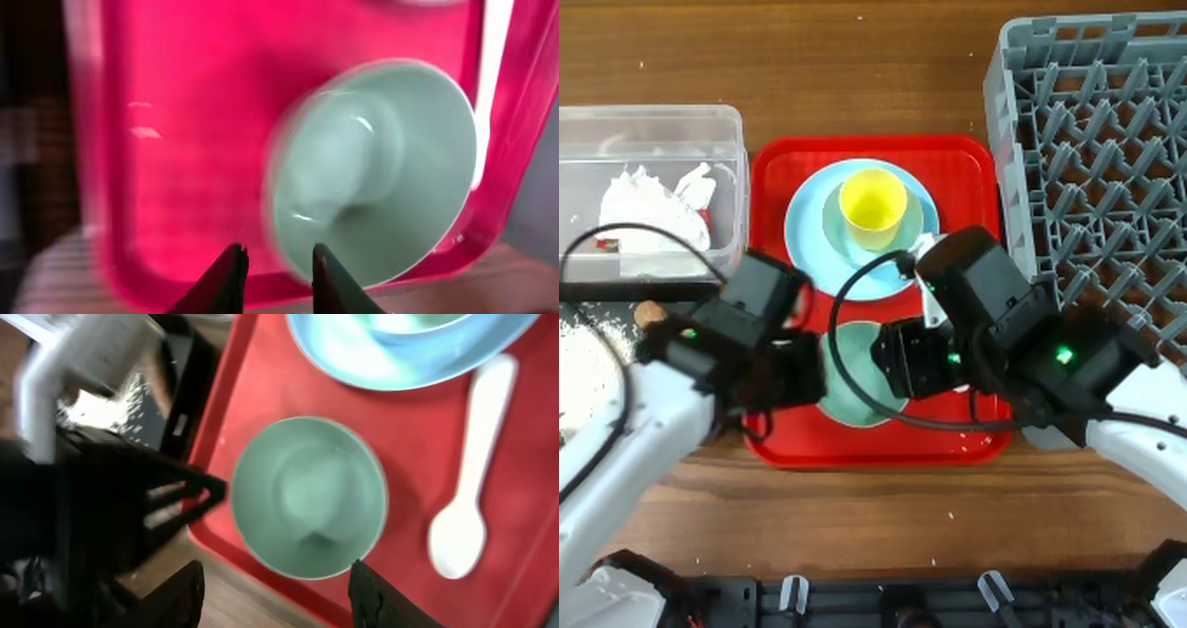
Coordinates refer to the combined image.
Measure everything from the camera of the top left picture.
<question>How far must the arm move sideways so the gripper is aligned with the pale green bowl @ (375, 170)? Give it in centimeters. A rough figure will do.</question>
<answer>6 to the right</answer>
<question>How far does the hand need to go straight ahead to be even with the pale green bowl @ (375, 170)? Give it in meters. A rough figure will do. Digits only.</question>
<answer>0.09</answer>
